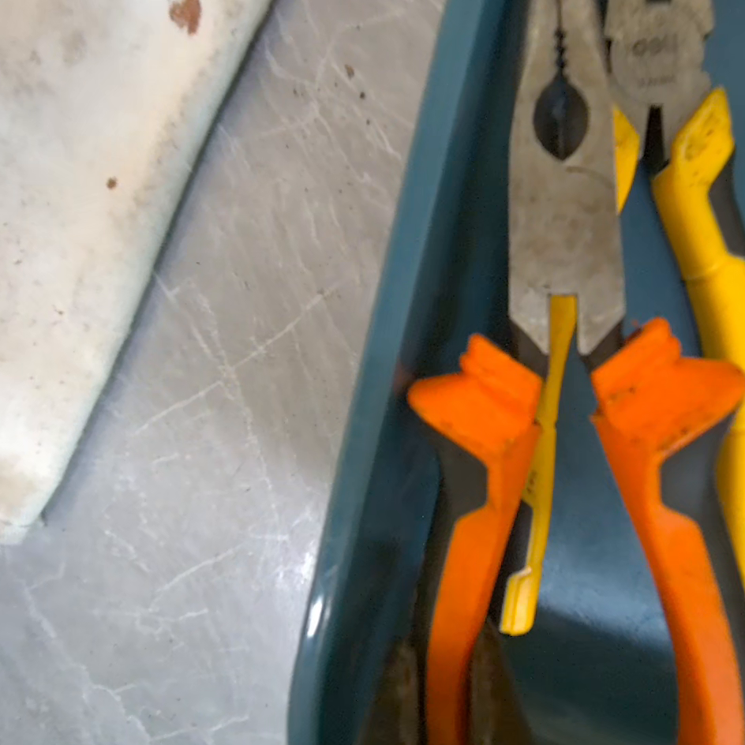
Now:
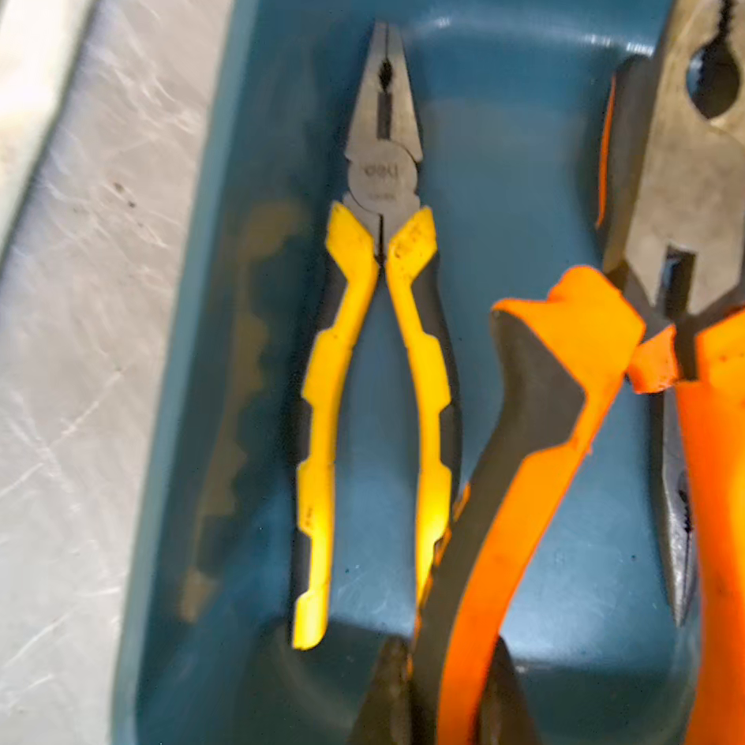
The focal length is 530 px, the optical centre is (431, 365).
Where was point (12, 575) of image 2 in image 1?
[176, 497]
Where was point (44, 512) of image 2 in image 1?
[218, 437]
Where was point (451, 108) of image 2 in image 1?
out of view
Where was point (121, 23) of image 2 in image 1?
out of view
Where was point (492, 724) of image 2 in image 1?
on the gripper
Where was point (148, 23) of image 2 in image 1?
out of view
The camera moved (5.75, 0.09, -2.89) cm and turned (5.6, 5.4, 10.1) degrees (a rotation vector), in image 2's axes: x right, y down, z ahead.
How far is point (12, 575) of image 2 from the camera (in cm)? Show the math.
Match in image 1: (176, 497)
Lens distortion: small, but non-square pixels can throw off triangulation
Depth ≈ 17.5 cm
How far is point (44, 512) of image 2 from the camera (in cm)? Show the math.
Match in image 1: (218, 437)
Lens distortion: small, but non-square pixels can throw off triangulation
Depth ≈ 17.6 cm
